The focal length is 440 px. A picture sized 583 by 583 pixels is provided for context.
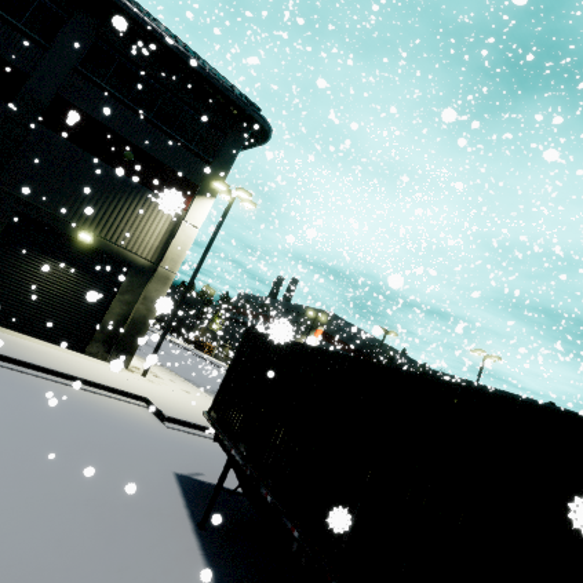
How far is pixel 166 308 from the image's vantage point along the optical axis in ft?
15.1

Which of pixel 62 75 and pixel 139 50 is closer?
pixel 62 75

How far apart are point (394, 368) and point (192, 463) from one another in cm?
845

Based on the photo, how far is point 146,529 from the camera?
24.5 feet

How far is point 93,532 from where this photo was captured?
6.75 m

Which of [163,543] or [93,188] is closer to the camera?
[163,543]

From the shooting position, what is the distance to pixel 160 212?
21.6 m

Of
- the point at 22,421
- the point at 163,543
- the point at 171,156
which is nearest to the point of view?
the point at 163,543

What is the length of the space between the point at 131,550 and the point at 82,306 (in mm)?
15817

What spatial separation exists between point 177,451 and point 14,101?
49.2ft

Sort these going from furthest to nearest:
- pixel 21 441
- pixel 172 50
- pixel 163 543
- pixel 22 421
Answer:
1. pixel 172 50
2. pixel 22 421
3. pixel 21 441
4. pixel 163 543

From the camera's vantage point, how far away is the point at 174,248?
2195 centimetres

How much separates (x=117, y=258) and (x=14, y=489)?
14.9 metres

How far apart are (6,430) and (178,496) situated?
3522mm

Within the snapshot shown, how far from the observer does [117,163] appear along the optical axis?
20.2 m

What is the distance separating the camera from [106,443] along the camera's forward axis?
10.8m

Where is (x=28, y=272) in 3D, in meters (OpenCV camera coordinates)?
(-10.83, -0.91, 19.22)

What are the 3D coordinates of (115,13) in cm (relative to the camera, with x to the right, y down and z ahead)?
(-736, -1175, 1836)

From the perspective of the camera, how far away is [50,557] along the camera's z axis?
19.1ft

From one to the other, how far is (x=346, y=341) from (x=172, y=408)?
133 ft

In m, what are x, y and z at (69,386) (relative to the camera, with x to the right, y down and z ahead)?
(-6.93, 2.91, 14.77)

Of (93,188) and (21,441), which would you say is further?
(93,188)

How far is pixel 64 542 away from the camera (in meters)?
6.24
